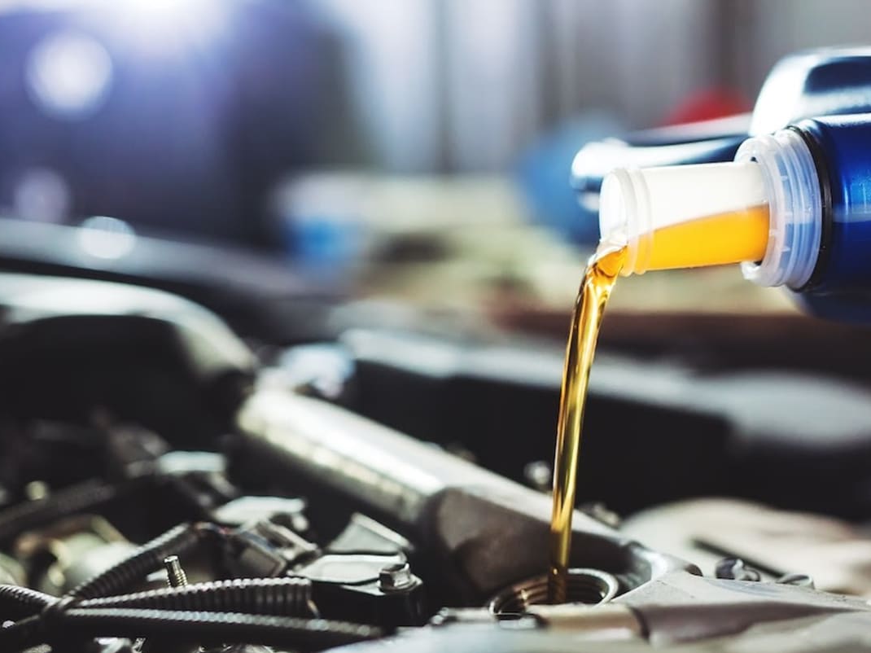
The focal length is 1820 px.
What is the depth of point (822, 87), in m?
0.742
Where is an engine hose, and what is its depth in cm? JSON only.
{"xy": [179, 628], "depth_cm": 62.7}
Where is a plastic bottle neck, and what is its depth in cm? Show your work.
Position in the image: (787, 209)
Endpoints: (783, 130), (792, 289)
Size in pixels = √((792 − 783)² + (289 − 130)²) = 159 px
Real size ≈ 5.9 cm
Distance = focal length × real size / size in pixels = 1820 × 5.9 / 159 = 67.5 cm
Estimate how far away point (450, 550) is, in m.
0.724
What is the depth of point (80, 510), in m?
0.847
